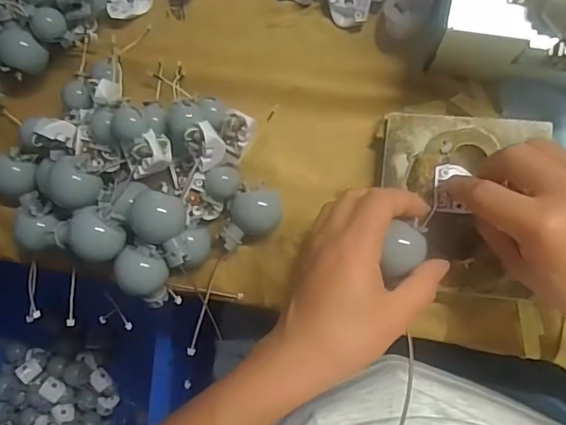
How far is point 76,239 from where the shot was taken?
1.073 ft

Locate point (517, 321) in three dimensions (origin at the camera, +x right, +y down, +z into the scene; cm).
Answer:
(15.7, 7.3, 35.7)

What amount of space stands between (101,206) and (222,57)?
0.149m

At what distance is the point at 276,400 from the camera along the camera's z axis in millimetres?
266

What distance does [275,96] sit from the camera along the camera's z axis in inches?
15.27

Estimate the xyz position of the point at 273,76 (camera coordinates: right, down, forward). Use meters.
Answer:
(-0.008, -0.102, 0.391)

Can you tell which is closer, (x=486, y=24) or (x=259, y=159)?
(x=486, y=24)

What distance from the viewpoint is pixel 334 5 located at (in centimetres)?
38.6

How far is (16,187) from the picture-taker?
383mm

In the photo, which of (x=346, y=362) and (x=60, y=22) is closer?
(x=346, y=362)

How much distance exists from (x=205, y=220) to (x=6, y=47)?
20.0 cm

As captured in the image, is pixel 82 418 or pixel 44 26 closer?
pixel 44 26

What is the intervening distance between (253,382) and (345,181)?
6.82 inches

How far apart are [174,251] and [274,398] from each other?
0.119 m

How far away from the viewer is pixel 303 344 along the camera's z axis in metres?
0.273

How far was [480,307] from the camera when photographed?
0.362m

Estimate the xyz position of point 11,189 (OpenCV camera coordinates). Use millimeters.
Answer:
(-205, -18, 382)

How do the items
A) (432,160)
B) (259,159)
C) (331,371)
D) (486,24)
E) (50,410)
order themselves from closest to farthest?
(331,371) < (486,24) < (432,160) < (259,159) < (50,410)

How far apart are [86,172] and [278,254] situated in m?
0.147

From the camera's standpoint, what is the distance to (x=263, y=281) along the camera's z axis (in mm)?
380

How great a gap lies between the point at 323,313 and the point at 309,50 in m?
0.211

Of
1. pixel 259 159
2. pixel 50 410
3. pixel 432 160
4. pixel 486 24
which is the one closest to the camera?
pixel 486 24

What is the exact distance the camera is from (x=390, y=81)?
15.10 inches
